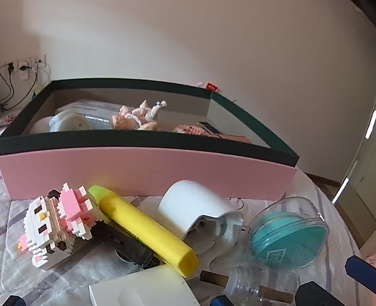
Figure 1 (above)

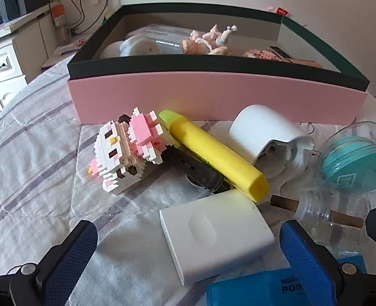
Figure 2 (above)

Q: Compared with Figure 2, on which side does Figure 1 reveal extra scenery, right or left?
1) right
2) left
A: 1
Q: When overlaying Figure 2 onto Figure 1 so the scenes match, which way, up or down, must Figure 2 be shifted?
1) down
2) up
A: 1
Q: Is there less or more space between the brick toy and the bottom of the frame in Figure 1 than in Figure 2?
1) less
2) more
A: 1
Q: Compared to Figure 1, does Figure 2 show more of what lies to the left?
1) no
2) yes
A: 2
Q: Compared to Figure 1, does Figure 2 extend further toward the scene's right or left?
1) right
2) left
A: 2
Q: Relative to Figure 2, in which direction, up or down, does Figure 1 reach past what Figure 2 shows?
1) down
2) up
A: 2
